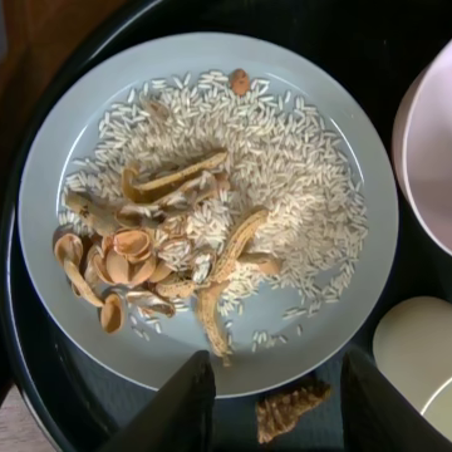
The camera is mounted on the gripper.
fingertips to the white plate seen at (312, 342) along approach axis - 0.113 m
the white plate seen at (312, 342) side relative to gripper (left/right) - right
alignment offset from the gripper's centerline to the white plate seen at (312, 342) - right 0.019 m, down 0.093 m
